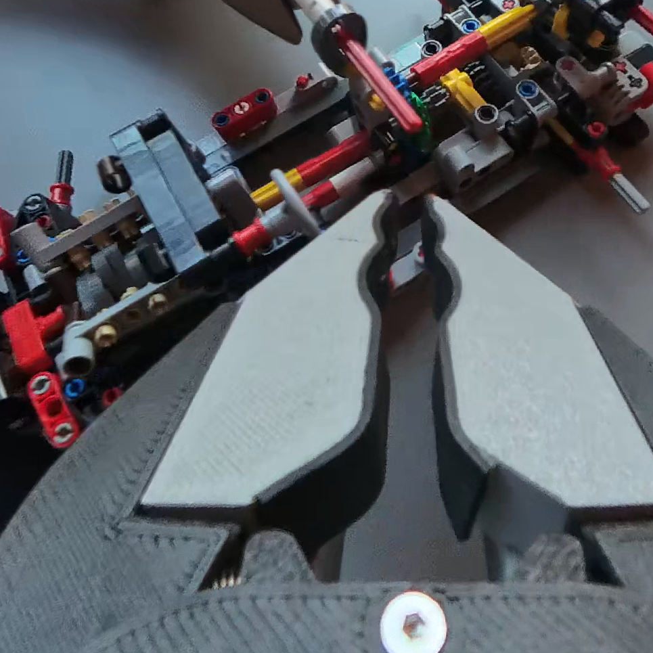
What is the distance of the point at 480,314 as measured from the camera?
91mm

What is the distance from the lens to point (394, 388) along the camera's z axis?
0.574 ft

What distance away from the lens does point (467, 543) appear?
0.160 m

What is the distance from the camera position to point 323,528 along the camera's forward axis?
7.6 centimetres

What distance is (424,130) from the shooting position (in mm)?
145

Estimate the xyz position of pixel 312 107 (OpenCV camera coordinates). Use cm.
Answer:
(-0.4, -8.0, 19.1)

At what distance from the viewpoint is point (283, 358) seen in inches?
3.45

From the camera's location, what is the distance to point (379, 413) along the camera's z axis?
79mm

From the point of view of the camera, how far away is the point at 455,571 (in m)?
0.160

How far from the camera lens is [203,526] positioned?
6.9 centimetres
